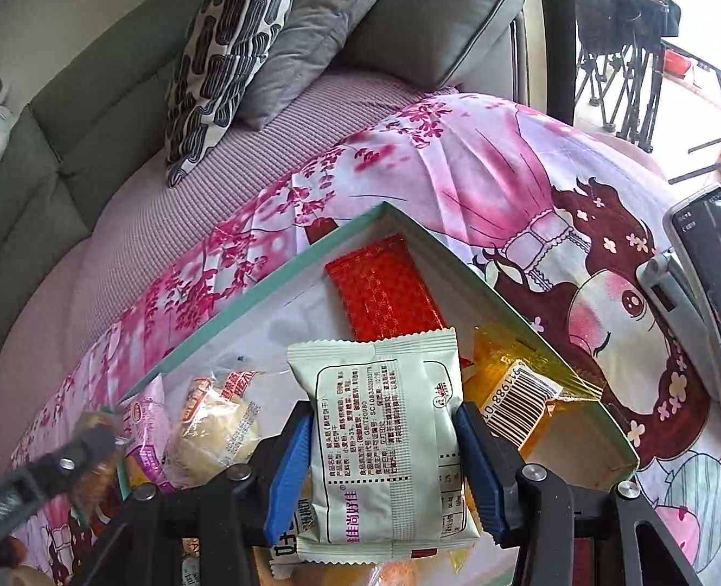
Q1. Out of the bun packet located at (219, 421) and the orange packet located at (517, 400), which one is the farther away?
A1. the bun packet

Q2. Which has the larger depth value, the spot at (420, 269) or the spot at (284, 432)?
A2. the spot at (420, 269)

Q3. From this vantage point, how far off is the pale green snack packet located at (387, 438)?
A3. 10.0 centimetres

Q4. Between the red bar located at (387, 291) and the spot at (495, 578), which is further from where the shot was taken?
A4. the red bar located at (387, 291)

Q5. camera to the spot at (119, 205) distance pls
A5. 56.8 centimetres

